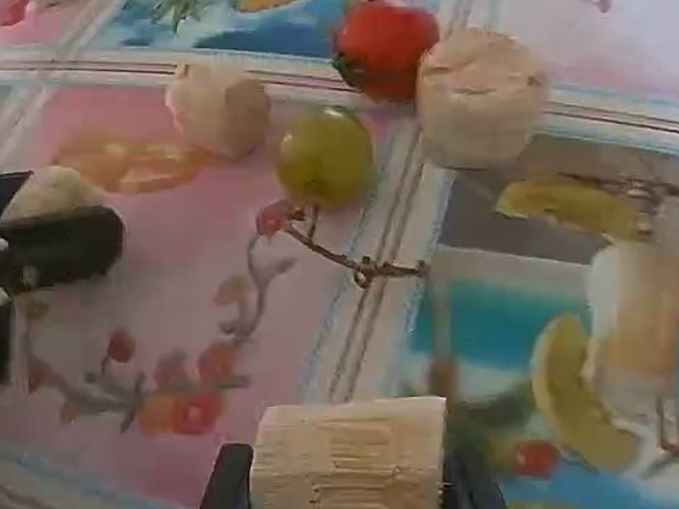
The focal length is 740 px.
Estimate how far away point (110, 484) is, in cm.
15.9
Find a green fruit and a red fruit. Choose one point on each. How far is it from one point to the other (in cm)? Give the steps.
Green fruit: at (326, 158), depth ≈ 18.2 cm
Red fruit: at (381, 37), depth ≈ 20.0 cm
Offset across the image ≈ 4.0 cm
Depth offset = 20.0 − 18.2 = 1.8 cm
Straight-line distance = √(offset across the image² + depth offset²) = √(4.0² + 1.8²) = 4.4 cm
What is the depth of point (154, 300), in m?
0.187
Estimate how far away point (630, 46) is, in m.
0.219
